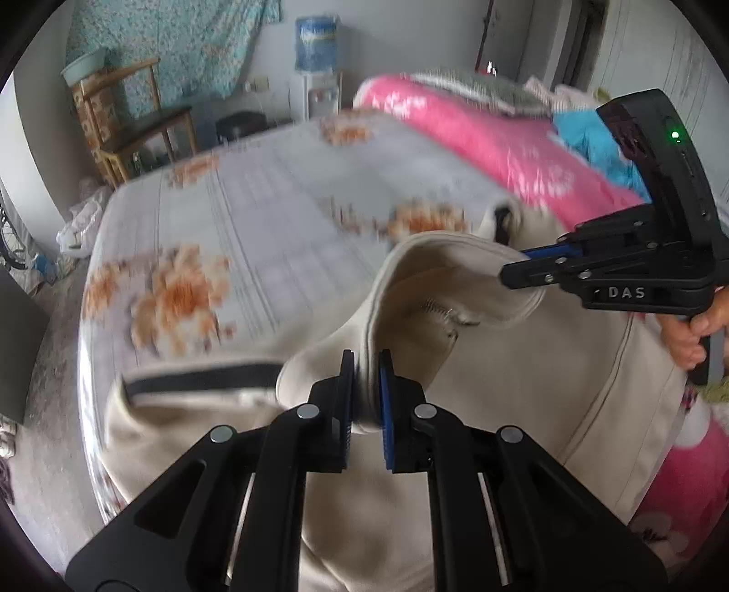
Find a large beige jacket and give the pixel. Answer: (524, 364)
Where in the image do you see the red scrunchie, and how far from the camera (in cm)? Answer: No red scrunchie in view, so I can't say.
